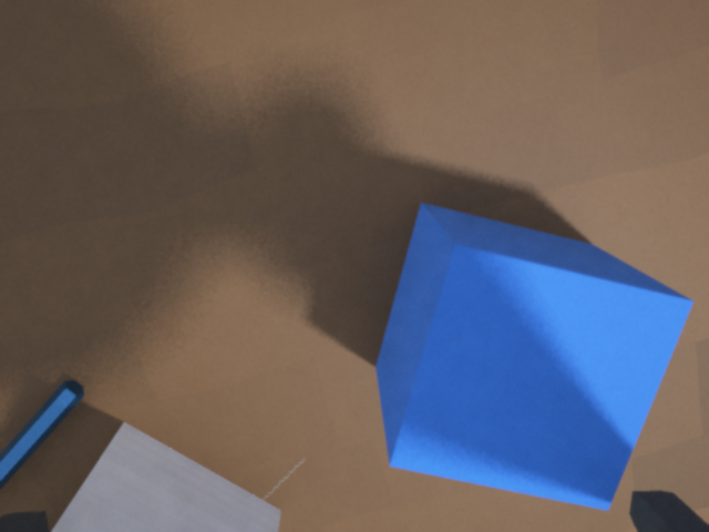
Work out how far the cube located at (521, 358) is from the camera's viewpoint. (Unit: m) Just the number.

0.094

I need the actual distance from the spot at pixel (661, 211) to the spot at pixel (567, 133), not the on-screen one. (Unit: m) Just the number.

0.027

The spot at pixel (49, 211) is how far from the camera (m)? Just the number.

0.124

How far is the spot at pixel (567, 133) from where the picture was taken (m)? Just the number.

0.123

How far into the scene is the spot at pixel (692, 23), counting from the camera (m)? Just the number.

0.118

camera to the spot at pixel (661, 211) distance pls
(Unit: m) Just the number.

0.128

